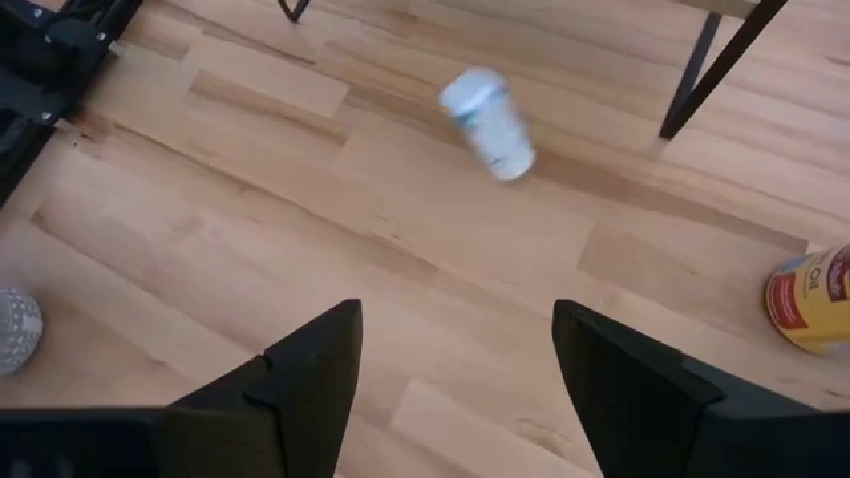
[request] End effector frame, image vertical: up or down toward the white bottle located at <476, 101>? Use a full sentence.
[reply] For pointing at the white bottle located at <476, 101>, the required shift in the wrist image is up.
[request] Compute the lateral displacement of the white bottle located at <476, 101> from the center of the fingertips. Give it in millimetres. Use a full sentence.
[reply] The sideways correction needed to align the end effector with the white bottle located at <476, 101> is 28 millimeters to the right.
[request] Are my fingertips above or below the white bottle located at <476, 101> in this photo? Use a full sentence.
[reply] In the photo, the fingertips are below the white bottle located at <476, 101>.
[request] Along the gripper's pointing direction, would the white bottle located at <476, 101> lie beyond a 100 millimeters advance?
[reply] yep
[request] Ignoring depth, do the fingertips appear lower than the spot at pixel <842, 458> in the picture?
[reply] Nope.
